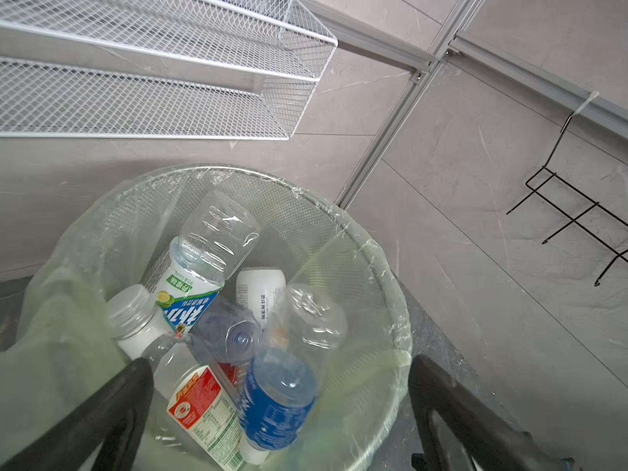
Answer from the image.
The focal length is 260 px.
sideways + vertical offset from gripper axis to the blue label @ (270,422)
Left by 8 millimeters, down by 146 millimeters
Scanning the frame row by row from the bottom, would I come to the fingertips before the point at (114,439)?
No
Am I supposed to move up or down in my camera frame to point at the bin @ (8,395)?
Down
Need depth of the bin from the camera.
117 millimeters
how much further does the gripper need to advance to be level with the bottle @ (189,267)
143 millimeters
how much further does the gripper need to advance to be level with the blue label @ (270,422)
63 millimeters
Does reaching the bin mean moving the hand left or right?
Left
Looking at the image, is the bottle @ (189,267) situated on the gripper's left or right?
Left
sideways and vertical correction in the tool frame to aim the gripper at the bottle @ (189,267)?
Left by 84 millimeters, down by 58 millimeters
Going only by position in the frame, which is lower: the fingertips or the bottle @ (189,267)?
The fingertips
